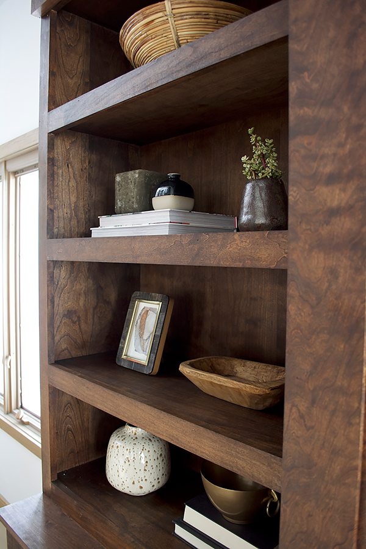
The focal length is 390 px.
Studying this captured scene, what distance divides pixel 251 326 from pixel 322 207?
55 cm

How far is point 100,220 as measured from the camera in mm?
1088

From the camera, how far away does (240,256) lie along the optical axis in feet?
2.12

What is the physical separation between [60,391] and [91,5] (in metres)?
1.12

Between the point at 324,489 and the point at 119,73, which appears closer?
the point at 324,489

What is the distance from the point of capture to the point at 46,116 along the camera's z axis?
1.12 meters

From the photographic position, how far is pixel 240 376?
96 centimetres

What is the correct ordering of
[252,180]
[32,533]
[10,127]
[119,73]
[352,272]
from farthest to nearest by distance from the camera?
[10,127], [119,73], [32,533], [252,180], [352,272]

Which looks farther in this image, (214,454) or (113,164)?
(113,164)

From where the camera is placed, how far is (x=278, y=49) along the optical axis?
0.64 metres

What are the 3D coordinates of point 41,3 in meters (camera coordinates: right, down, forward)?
(-0.39, -0.75, 1.09)

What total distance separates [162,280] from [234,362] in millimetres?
421

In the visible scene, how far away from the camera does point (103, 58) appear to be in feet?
4.03

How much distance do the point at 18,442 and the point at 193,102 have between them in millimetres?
2001

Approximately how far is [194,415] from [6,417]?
73.1 inches

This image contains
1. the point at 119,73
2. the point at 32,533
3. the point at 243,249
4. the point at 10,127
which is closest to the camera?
the point at 243,249

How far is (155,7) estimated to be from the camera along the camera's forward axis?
2.65 feet

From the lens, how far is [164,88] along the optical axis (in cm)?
80

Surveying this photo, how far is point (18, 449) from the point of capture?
2.13 meters

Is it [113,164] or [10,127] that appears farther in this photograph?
[10,127]

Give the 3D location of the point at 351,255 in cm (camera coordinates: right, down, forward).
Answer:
(21, -2, 50)

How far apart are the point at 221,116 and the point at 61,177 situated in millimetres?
496

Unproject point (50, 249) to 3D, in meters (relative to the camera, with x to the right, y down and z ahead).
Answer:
(-0.38, -0.07, 1.12)
